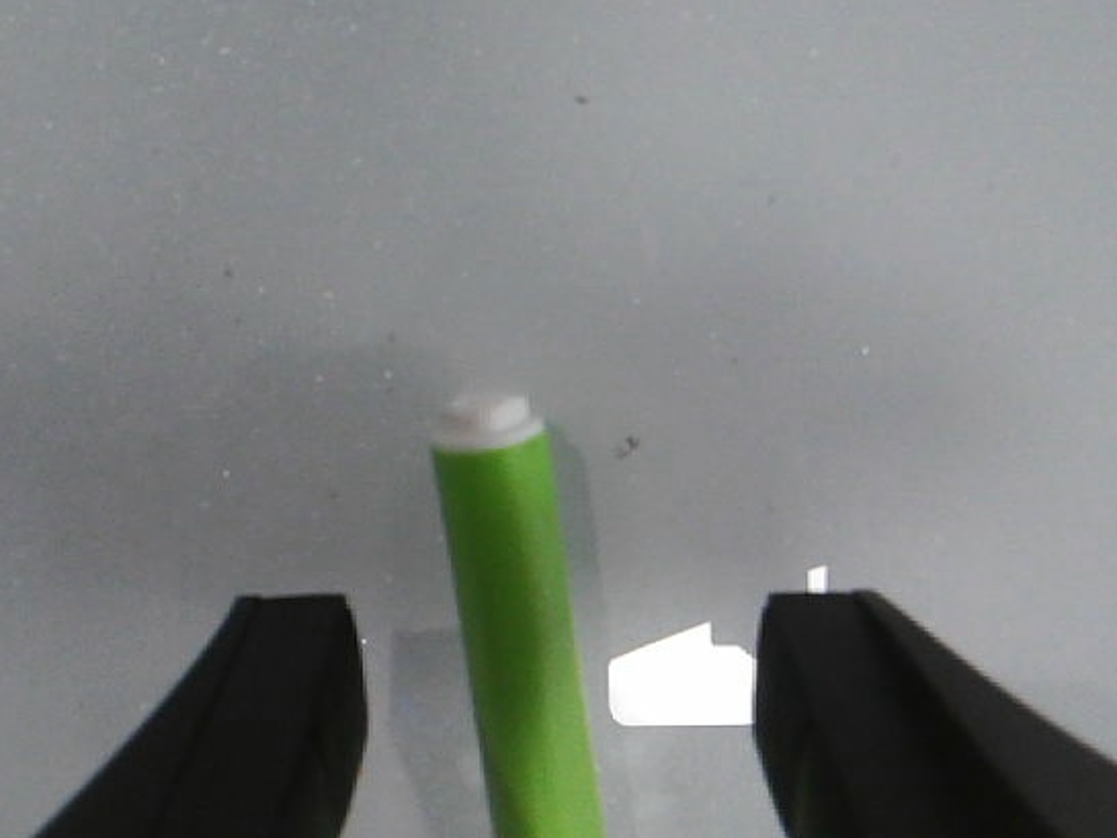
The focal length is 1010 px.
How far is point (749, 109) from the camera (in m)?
0.144
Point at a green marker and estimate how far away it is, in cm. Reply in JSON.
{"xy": [488, 449], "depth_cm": 13.7}
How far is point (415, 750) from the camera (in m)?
0.157
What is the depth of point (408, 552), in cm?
15.2
